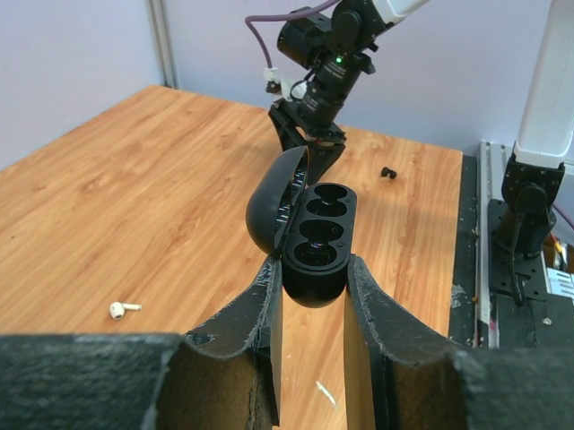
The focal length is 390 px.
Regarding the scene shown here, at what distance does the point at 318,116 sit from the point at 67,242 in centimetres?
37.5

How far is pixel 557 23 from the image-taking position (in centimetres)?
35.6

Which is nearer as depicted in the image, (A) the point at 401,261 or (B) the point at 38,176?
(A) the point at 401,261

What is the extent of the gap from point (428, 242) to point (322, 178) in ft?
0.674

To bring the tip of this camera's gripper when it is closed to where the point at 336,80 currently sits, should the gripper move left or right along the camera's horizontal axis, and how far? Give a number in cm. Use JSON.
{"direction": "right", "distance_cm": 5.5}

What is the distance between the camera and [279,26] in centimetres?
78.7

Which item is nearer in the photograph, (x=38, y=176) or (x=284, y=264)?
(x=284, y=264)

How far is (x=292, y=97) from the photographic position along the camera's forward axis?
1.977 ft

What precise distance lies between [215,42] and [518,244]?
0.722 m

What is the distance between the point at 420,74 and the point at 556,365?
0.797 m

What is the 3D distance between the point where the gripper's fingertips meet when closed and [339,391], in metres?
0.281

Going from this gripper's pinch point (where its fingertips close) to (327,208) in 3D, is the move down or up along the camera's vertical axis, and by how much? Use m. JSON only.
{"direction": "up", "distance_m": 0.021}

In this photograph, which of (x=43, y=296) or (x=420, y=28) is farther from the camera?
(x=420, y=28)

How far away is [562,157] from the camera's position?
1.366 ft

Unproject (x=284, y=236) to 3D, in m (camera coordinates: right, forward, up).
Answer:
(0.000, 0.133, -0.008)

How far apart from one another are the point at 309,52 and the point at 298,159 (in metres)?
0.426

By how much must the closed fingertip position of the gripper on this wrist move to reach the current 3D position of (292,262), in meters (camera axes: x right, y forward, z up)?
(-0.010, -0.021, 0.003)

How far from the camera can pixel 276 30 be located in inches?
31.26

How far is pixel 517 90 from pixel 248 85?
55.7cm

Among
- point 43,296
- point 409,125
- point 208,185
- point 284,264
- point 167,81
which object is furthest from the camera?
point 167,81

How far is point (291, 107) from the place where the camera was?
0.570 meters

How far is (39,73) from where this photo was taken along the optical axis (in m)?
0.667

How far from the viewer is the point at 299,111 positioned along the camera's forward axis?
562 millimetres

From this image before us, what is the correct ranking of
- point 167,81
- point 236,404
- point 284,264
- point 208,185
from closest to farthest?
point 236,404 → point 284,264 → point 208,185 → point 167,81

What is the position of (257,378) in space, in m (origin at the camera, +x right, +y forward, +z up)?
(-0.005, 0.070, -0.029)

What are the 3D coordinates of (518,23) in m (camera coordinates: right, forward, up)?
(0.394, 0.625, 0.327)

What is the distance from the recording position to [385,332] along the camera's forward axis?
7.8cm
